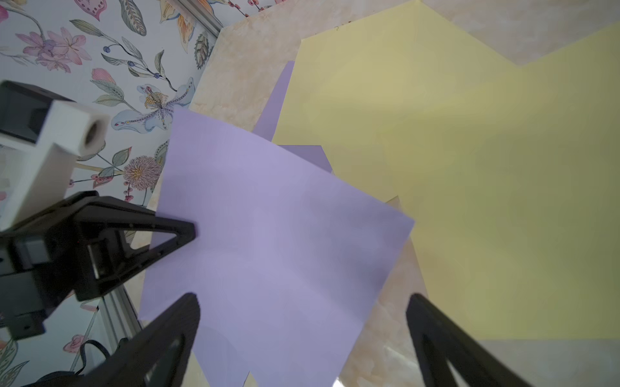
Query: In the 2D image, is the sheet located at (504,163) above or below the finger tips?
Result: above
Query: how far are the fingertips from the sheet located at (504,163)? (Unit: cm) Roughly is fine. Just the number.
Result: 21
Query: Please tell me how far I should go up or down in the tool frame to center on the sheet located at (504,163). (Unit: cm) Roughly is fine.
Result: up by 2
